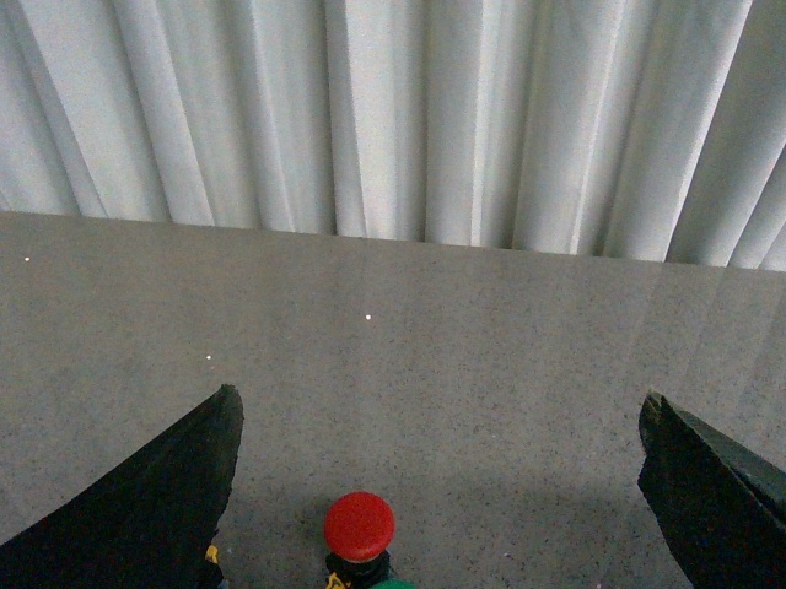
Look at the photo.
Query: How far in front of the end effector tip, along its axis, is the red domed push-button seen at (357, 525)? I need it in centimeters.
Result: 8.8
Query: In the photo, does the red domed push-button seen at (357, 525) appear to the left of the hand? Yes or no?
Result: Yes
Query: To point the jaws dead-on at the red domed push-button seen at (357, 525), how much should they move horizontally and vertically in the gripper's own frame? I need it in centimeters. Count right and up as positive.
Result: -2.7, -16.4
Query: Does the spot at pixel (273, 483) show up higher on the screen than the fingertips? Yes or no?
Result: No
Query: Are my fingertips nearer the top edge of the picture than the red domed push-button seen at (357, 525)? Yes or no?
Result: Yes
